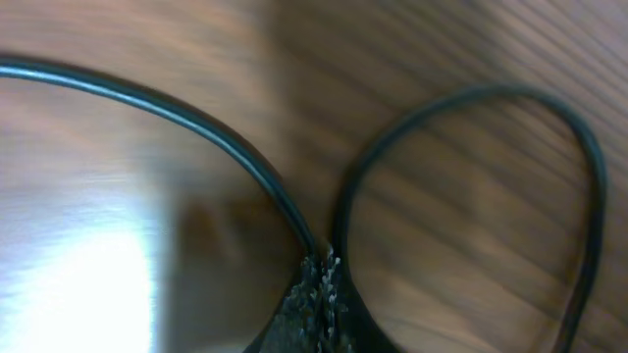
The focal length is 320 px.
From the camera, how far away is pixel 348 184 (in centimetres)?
9.9

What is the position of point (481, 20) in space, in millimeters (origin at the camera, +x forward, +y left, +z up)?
(108, -58, 53)

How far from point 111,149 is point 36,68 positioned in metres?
0.025

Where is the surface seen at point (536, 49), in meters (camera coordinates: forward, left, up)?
(0.114, -0.081, 0.045)

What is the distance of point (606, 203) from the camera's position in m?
0.126

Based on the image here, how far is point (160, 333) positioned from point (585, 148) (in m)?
0.161

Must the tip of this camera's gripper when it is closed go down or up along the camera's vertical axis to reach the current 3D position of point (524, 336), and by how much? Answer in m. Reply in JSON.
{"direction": "down", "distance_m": 0.026}

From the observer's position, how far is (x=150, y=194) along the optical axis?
0.281ft

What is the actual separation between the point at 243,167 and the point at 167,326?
0.161ft

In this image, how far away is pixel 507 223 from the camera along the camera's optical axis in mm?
115

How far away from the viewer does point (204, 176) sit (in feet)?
0.289

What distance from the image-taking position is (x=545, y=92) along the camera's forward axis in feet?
0.380

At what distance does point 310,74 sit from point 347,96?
1.3 centimetres

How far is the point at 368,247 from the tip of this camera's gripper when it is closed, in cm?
2.3

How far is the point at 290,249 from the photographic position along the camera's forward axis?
0.095 meters

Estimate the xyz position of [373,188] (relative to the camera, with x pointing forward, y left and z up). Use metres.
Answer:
(0.101, -0.020, -0.004)

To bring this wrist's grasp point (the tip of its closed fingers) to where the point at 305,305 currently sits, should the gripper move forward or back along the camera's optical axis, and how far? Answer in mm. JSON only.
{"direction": "back", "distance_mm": 25}

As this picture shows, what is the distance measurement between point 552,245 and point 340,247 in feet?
0.284

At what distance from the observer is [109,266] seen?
84mm

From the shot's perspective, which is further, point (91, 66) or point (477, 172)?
point (477, 172)

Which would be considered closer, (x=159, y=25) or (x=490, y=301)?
(x=159, y=25)

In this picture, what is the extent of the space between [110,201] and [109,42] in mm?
41

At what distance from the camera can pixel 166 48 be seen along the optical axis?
3.33 inches

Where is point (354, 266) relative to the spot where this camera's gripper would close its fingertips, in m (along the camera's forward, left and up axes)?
(0.006, -0.014, 0.006)

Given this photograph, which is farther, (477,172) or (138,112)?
(477,172)
